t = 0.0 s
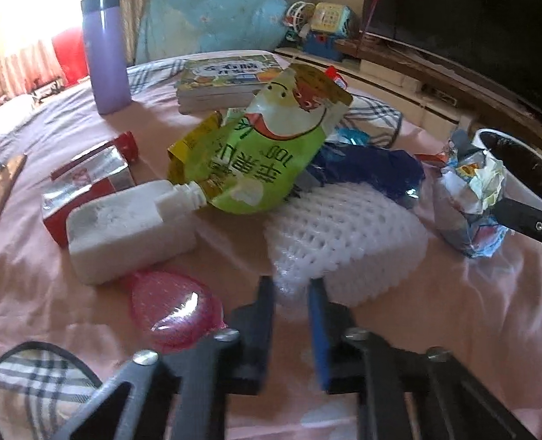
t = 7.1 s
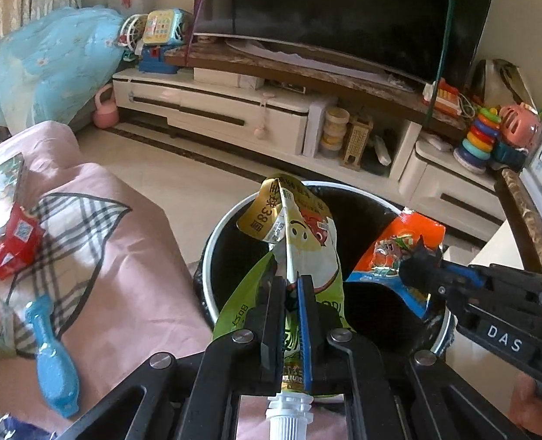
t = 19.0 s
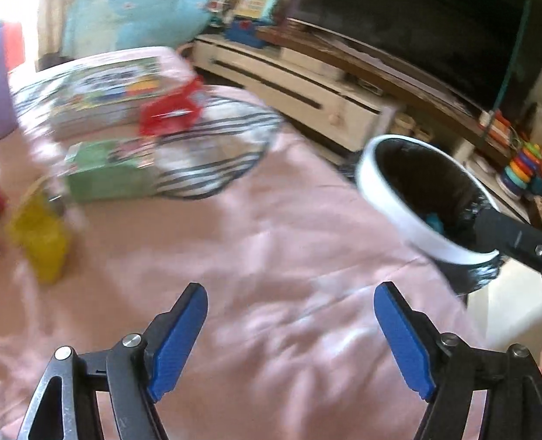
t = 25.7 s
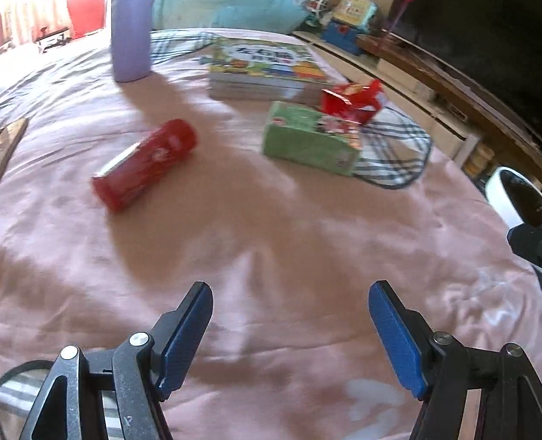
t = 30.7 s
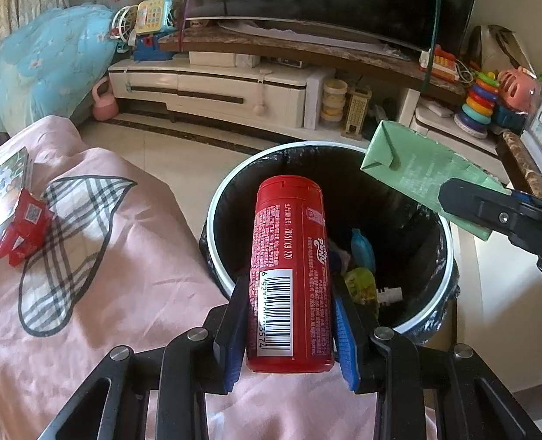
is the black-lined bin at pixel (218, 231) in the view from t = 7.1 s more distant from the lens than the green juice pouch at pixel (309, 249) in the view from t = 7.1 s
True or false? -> True.
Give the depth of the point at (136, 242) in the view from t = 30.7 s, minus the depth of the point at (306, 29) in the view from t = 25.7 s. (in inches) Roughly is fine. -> -44 inches.
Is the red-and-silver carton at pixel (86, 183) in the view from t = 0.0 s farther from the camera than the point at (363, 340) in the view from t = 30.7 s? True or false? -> True.
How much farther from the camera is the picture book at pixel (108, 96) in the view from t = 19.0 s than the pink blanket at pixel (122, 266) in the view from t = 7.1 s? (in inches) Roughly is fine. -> 3 inches.
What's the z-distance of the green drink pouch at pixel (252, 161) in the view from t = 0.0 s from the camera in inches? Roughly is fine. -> ~6 inches.
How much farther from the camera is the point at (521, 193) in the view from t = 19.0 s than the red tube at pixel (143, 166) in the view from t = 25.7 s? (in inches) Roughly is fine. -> 20 inches.
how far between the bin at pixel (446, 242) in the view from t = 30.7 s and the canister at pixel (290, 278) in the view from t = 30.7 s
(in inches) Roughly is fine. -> ~6 inches.
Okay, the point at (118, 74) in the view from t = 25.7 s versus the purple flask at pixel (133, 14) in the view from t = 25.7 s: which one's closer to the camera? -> The purple flask at pixel (133, 14) in the view from t = 25.7 s.
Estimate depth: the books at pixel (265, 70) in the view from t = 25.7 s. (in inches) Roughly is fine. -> ~12 inches.
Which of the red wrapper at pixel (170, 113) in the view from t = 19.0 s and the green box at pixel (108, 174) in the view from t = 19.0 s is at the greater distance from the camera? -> The red wrapper.
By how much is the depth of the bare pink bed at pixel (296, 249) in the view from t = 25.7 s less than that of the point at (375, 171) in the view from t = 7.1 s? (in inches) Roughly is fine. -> 32 inches.
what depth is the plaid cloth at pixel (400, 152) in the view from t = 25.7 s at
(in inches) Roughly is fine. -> ~11 inches.
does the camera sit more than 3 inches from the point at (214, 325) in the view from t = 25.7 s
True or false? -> True.
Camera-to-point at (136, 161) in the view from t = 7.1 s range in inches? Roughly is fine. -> ~43 inches.
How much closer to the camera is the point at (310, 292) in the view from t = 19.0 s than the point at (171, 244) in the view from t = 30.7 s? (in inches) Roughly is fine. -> 1 inch.
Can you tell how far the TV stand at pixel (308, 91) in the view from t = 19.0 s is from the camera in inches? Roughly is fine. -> ~41 inches.
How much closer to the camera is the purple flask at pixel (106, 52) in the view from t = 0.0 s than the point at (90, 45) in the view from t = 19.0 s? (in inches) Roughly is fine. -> 32 inches.
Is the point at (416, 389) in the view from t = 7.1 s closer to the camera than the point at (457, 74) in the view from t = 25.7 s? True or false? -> True.
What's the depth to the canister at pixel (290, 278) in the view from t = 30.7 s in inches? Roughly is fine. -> ~4 inches.
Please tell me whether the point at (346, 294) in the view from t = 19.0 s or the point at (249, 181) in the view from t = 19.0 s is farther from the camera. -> The point at (249, 181) in the view from t = 19.0 s.
